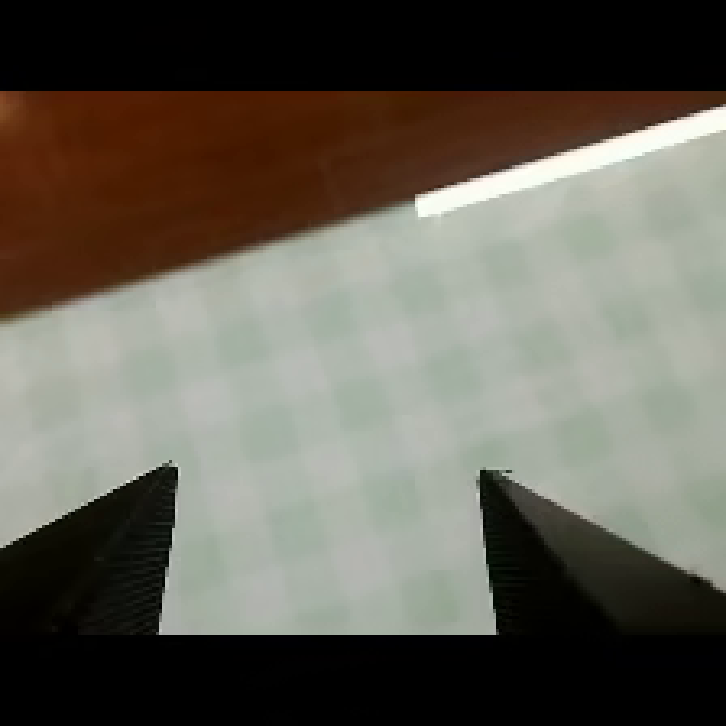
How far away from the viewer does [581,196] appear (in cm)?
67.8

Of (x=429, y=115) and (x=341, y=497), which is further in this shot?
(x=429, y=115)

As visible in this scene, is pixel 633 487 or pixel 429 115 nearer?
pixel 633 487

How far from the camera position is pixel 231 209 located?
2.223 ft

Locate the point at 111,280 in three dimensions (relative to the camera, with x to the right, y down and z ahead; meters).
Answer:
(-0.189, -0.080, 0.652)

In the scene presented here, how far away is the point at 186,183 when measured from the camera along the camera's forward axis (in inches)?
27.00

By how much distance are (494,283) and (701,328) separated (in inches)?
6.88

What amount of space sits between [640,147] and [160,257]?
1.420ft

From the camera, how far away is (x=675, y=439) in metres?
0.612

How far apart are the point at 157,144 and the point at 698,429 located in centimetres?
51.9

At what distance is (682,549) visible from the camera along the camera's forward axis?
58.3cm

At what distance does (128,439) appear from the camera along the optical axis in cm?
60.6

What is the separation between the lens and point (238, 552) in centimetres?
57.9

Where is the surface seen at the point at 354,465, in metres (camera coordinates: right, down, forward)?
(0.013, 0.069, 0.603)

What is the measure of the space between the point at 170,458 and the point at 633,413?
367mm

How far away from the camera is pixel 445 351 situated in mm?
634

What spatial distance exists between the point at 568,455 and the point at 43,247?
465 millimetres

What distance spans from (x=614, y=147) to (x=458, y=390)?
27.0cm

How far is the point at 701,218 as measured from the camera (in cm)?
67.4

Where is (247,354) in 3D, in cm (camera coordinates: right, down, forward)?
(-7.3, -1.7, 62.9)
